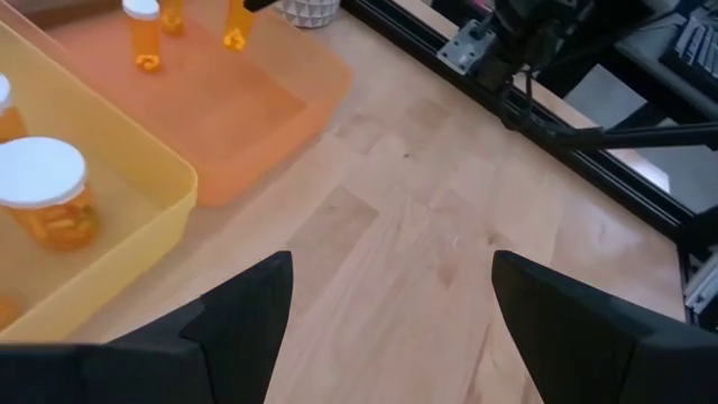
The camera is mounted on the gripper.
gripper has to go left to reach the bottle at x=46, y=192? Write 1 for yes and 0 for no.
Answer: 1
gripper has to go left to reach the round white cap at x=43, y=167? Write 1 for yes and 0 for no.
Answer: 1
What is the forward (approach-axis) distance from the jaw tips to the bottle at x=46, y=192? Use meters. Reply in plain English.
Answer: Measured along the approach axis, the fingertips are short of the bottle at x=46, y=192 by 0.086 m.
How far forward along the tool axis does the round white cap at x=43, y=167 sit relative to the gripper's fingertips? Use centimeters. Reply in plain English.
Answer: The remaining forward travel before the fingers are even with the round white cap at x=43, y=167 is 9.6 cm.
